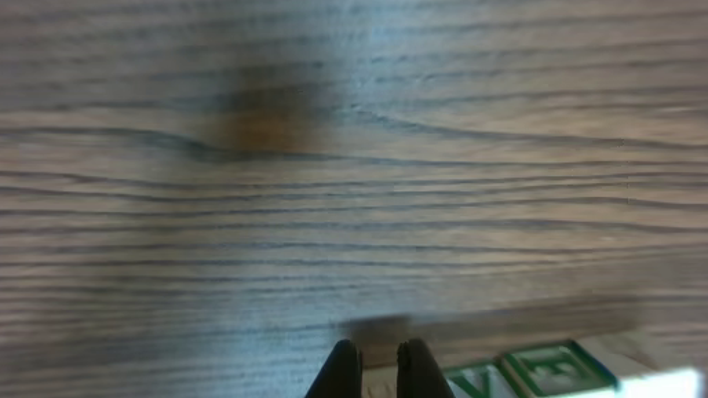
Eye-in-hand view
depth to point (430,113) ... 14.5 cm
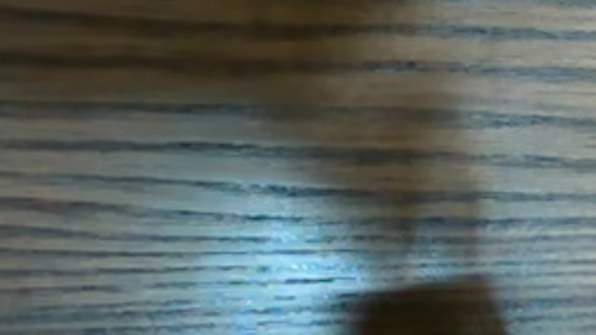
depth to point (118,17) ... 9.0 cm
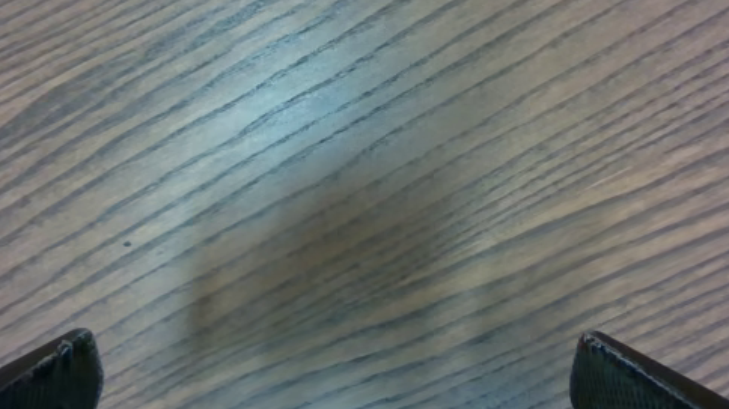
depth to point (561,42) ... 18.0 cm
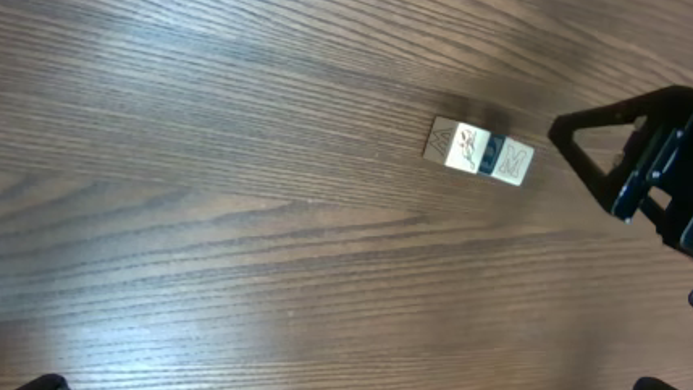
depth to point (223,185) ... 32.5 cm
